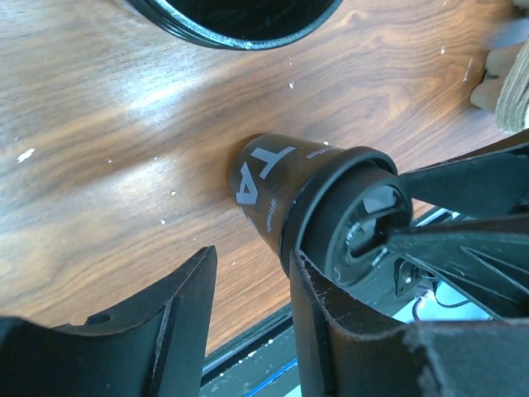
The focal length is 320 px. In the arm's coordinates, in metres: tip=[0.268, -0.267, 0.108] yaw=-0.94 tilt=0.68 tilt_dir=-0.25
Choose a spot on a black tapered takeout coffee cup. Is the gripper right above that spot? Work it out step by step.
Black tapered takeout coffee cup: pixel (324, 200)
Spot straight below the gripper: (181, 185)
Gap right in the image ≈ 0.039 m
Gap up in the image ≈ 0.018 m, ignoring height (the point only appears below the landing spot because of the viewpoint)
Image right, in the arm's axes = (cos(yaw), sin(yaw)) = (cos(-0.94), sin(-0.94)) = (0.590, -0.808)
Image up, in the arm's axes = (-sin(yaw), cos(yaw)) = (0.808, 0.590)
Move = gap right × image right + gap up × image up = 0.039 × (0.590, -0.808) + 0.018 × (0.808, 0.590) = (0.038, -0.021) m
New position = tip + move = (0.268, -0.267) + (0.038, -0.021) = (0.306, -0.288) m
Distance to move = √(0.038² + (-0.021)²) = 0.043 m
Lined up (within 0.02 m)? 0.043 ≥ 0.02, so no
